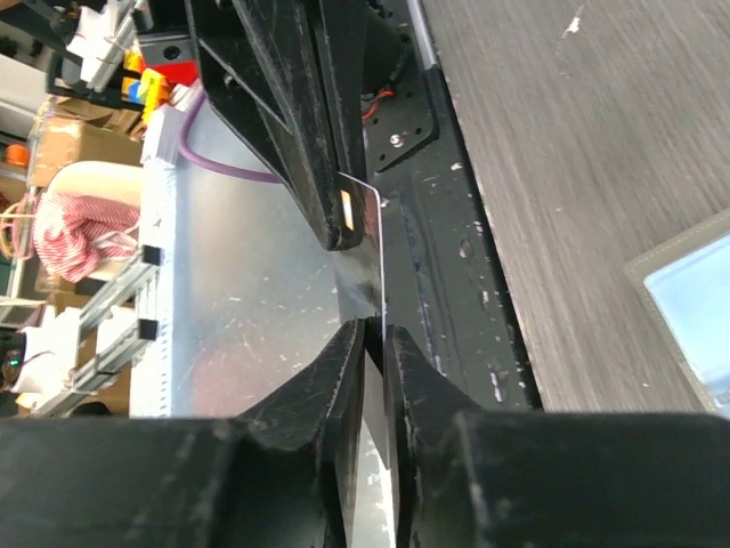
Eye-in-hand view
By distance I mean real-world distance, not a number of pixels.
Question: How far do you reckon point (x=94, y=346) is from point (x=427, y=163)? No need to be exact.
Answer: 28 inches

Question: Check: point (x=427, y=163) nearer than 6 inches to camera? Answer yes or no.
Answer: no

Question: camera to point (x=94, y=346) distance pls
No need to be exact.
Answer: 34 inches

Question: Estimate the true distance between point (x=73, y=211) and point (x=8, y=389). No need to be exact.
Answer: 30 inches

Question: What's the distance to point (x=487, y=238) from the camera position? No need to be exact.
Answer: 13 inches

